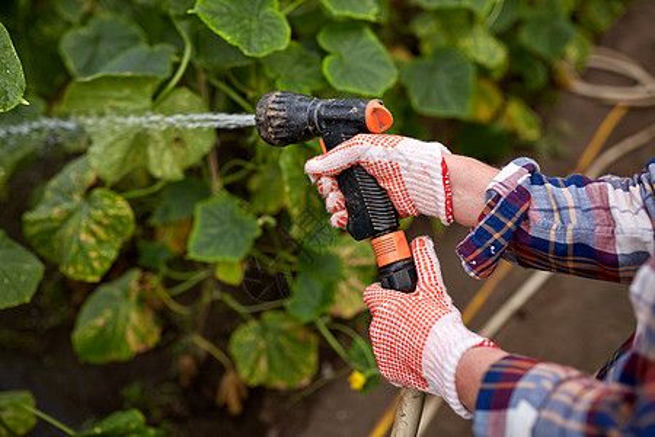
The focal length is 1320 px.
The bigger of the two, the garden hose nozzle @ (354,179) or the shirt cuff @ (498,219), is the garden hose nozzle.
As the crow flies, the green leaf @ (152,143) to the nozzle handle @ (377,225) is 0.5m.
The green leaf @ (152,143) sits 1.7m from the camera.
